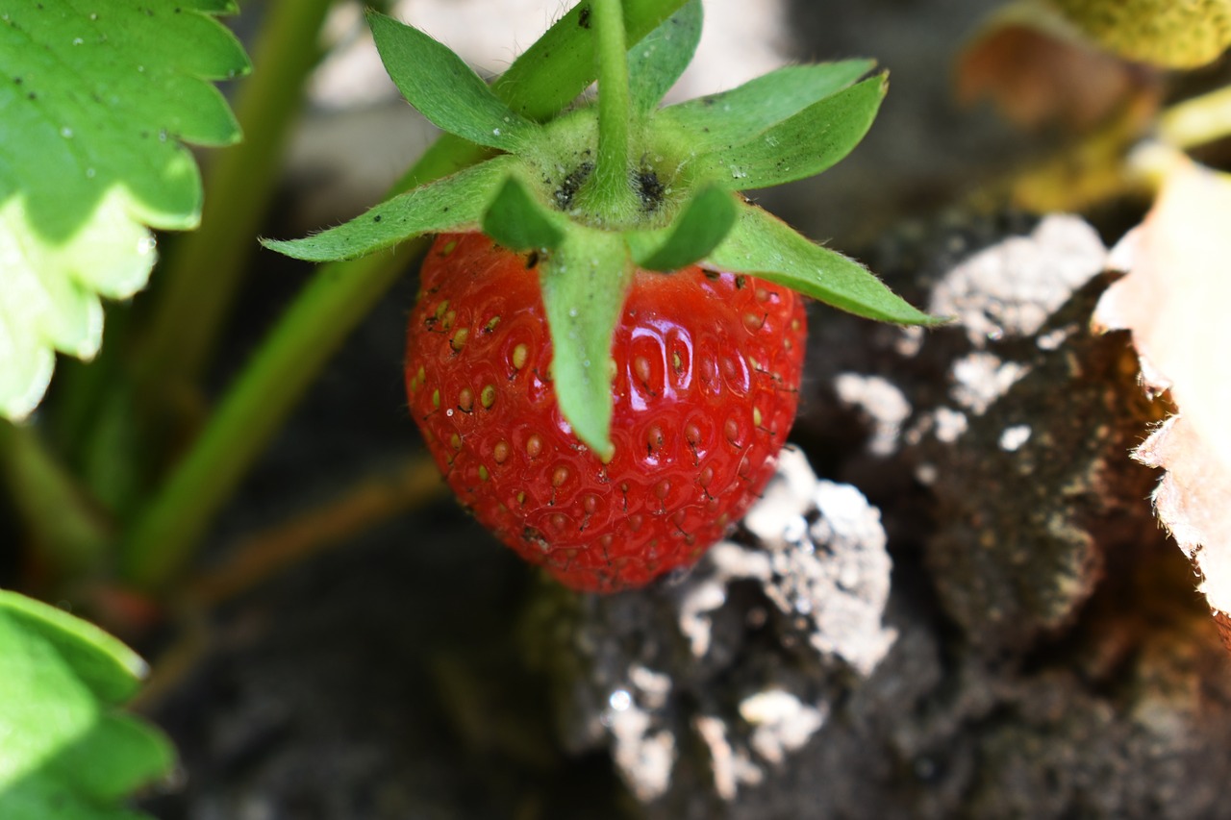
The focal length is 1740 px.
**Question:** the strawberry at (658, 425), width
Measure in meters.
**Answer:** 0.027 m

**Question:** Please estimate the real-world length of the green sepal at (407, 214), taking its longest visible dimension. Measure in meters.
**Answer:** 0.018 m

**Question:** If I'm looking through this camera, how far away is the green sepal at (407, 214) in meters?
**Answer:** 0.119 m

